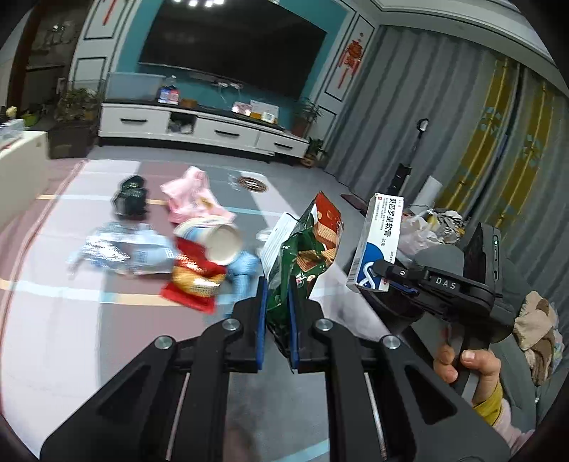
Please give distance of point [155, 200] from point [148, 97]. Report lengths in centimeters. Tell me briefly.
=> Between point [155, 200] and point [148, 97], the distance is 160.9 cm.
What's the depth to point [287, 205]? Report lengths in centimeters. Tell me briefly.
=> Looking through the camera, point [287, 205] is about 53.9 cm away.
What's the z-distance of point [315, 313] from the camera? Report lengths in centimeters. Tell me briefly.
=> The z-distance from the camera to point [315, 313] is 9.0 cm.
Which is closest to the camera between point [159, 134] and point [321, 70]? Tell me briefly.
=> Of the two, point [159, 134] and point [321, 70], the one nearest the camera is point [159, 134].
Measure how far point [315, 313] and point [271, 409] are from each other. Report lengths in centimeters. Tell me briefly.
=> Point [315, 313] and point [271, 409] sit about 16.3 cm from each other.
